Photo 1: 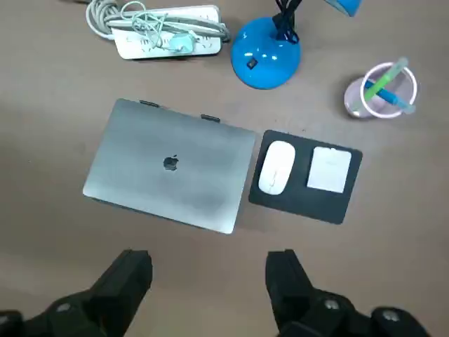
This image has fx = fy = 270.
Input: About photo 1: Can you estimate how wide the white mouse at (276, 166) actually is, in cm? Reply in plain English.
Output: I'd estimate 5.8 cm.
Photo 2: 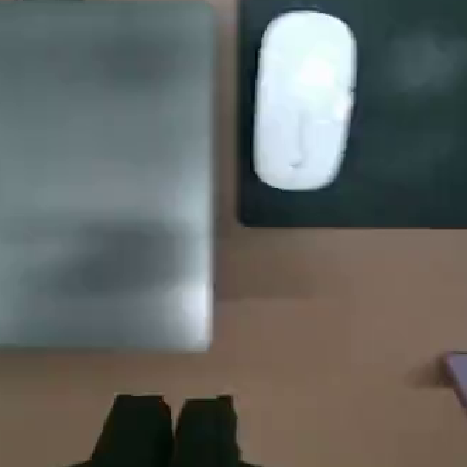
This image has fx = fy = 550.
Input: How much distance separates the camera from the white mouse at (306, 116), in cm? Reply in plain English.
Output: I'd estimate 33.7 cm.
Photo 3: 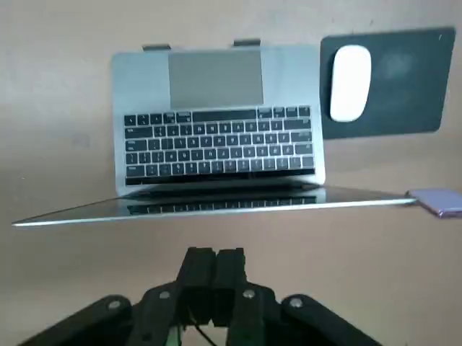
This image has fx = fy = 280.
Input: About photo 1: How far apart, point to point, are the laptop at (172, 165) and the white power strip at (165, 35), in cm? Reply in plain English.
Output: It comes to 24.1 cm.
